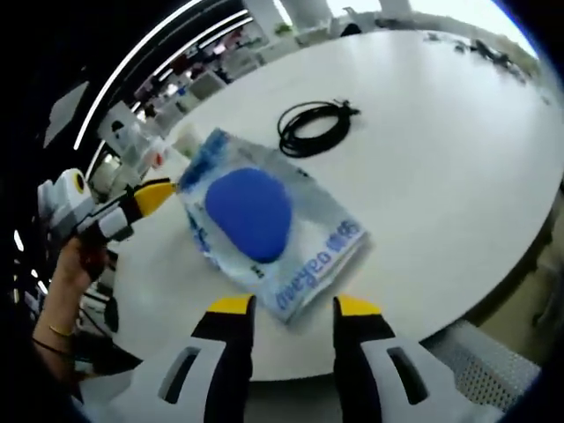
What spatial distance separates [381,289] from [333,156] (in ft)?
0.507

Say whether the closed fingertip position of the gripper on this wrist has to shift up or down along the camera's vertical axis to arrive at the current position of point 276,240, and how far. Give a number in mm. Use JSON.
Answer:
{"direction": "up", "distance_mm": 34}

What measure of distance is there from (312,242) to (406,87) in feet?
1.071

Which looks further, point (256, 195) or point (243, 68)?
point (243, 68)

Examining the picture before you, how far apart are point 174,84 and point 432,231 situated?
14.283ft

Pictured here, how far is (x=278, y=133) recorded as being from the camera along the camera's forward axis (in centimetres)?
28.8

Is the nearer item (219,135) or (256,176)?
(256,176)

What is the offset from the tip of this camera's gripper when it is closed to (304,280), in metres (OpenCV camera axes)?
(-0.001, -0.006, 0.007)

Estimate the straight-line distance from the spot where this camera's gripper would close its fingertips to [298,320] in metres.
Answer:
0.032

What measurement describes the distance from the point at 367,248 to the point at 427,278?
5.8 centimetres

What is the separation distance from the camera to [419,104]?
198 millimetres

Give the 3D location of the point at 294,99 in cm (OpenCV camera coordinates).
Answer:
(0.9, -24.5, 34.2)

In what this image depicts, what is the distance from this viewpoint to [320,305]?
13.6cm

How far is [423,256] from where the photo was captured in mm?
119

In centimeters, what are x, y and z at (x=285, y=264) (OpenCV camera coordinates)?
(-0.4, 4.1, 14.9)

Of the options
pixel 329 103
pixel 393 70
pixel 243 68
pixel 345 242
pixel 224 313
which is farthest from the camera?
pixel 243 68

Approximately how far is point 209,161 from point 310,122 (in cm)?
16.5

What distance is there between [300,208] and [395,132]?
157 millimetres

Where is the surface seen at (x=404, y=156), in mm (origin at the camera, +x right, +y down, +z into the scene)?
(123, -64, 170)

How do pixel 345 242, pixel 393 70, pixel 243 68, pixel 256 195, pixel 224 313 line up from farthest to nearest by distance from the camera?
pixel 243 68 > pixel 393 70 > pixel 256 195 > pixel 345 242 > pixel 224 313

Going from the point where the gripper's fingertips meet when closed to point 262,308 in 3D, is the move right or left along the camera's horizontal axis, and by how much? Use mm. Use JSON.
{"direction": "left", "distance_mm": 37}

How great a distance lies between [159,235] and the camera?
299 mm

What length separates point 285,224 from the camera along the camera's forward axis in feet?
0.530

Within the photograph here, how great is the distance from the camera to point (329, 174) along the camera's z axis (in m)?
0.199

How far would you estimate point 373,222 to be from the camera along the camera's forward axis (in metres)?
0.152

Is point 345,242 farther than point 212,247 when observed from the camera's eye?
No

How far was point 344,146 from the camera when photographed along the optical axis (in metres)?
0.211
